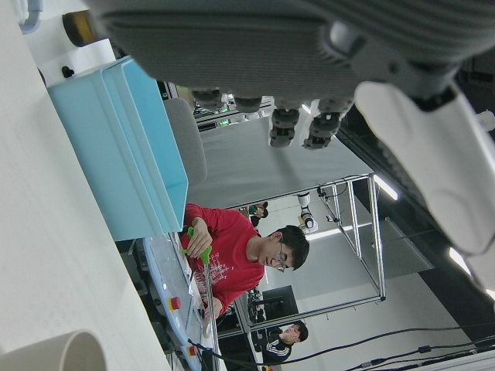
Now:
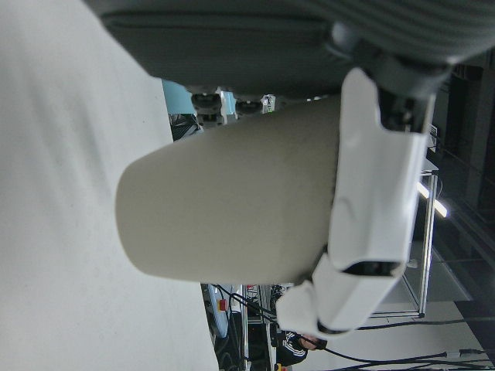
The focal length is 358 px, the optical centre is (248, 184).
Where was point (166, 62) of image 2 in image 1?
on the gripper
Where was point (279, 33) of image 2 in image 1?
on the gripper
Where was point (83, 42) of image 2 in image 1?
[79, 269]
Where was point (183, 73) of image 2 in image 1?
on the gripper
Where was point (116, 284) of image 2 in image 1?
out of view
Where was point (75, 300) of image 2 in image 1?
out of view
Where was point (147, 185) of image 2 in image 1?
out of view
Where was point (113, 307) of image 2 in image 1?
out of view
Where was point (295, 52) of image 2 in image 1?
on the gripper
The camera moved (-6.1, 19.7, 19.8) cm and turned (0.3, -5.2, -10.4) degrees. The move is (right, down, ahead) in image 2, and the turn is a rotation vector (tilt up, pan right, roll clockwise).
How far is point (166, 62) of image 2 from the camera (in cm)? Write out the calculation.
Match in image 1: it moves with the camera, so can't triangulate
Depth by eye ≈ 9.1 cm
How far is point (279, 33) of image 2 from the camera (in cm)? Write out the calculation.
Match in image 1: it moves with the camera, so can't triangulate
Depth by eye ≈ 7.6 cm
